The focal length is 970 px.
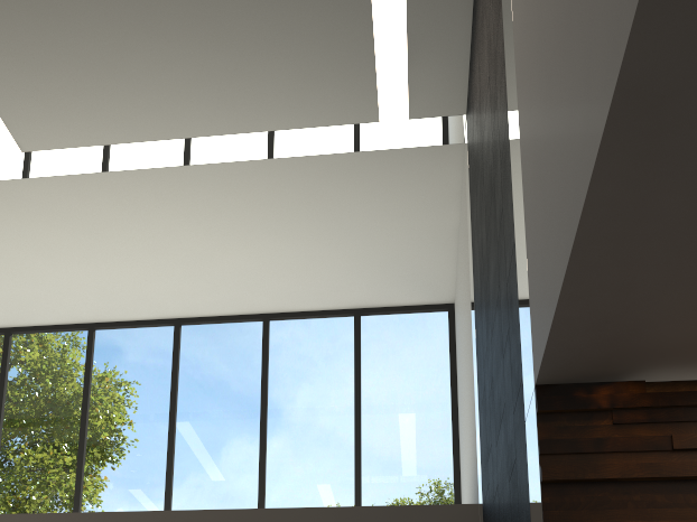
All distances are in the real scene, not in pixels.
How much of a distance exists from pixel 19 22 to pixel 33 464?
14.0 ft

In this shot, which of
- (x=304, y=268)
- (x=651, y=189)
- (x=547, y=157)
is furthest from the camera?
(x=304, y=268)

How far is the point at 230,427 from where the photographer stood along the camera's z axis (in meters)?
8.82

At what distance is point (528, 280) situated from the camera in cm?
336

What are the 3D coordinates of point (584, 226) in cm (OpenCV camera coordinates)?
(54, -7, 238)

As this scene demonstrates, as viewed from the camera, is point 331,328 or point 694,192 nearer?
point 694,192

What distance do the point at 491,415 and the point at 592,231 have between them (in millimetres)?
2676

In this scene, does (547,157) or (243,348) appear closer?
(547,157)

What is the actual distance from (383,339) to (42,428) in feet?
11.0

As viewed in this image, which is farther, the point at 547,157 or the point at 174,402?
the point at 174,402

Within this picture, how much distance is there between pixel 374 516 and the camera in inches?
234

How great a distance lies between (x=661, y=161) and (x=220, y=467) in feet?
22.9

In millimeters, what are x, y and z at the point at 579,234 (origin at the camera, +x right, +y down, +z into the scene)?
(538, -51, 2409)

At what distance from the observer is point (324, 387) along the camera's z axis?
895 centimetres

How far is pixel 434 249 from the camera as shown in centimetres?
845

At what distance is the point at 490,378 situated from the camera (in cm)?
501

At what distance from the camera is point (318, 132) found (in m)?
7.14

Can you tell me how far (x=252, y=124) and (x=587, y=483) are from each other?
15.1 feet

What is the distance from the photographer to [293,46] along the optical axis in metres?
6.45

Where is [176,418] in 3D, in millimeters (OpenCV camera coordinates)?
(-1597, 1424, 8903)

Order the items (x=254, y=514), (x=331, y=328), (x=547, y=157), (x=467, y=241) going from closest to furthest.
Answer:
(x=547, y=157) < (x=254, y=514) < (x=467, y=241) < (x=331, y=328)

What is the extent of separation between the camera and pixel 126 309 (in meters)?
9.26

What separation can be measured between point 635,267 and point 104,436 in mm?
7175
